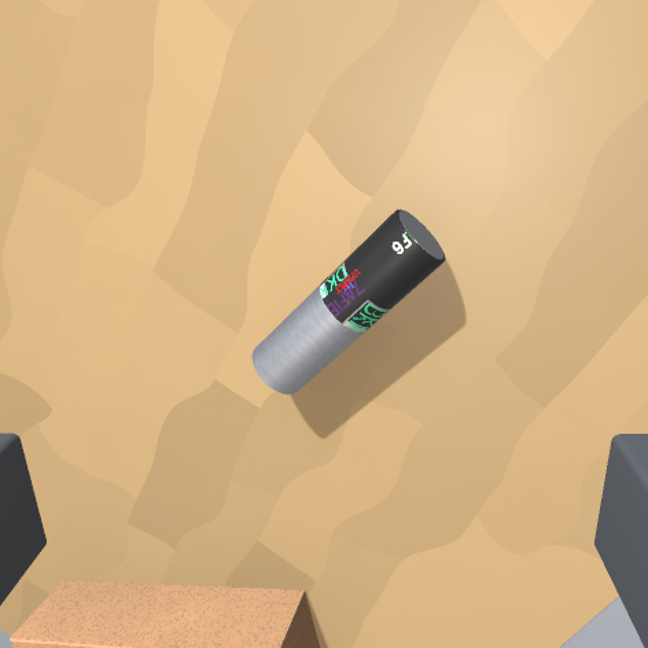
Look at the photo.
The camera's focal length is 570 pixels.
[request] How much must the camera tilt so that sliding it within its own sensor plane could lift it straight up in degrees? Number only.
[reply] 62
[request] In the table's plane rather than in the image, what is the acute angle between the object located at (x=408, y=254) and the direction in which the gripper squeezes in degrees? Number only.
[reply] 45
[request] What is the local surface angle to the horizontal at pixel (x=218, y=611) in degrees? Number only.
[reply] 90
